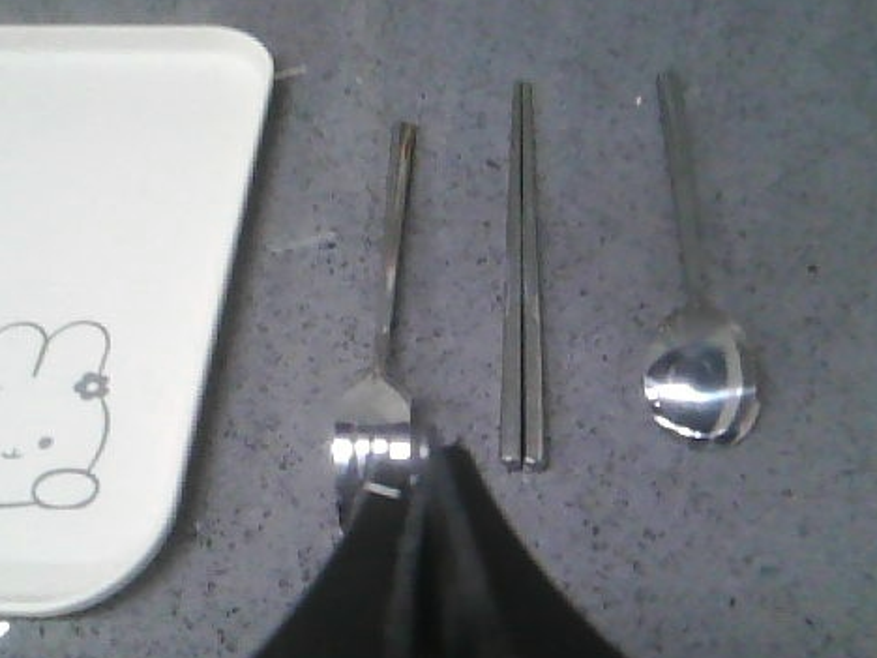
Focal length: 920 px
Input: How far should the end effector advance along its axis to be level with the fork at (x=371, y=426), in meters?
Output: 0.164
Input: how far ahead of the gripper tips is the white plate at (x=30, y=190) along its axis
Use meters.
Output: 0.262
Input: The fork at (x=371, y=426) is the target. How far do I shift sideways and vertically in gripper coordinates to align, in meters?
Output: left 0.017 and down 0.080
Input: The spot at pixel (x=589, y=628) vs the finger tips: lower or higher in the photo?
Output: lower
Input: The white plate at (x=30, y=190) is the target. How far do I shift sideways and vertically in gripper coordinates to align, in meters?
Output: left 0.157 and down 0.029
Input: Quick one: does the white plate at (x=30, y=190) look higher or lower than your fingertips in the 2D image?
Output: higher
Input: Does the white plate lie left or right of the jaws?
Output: left
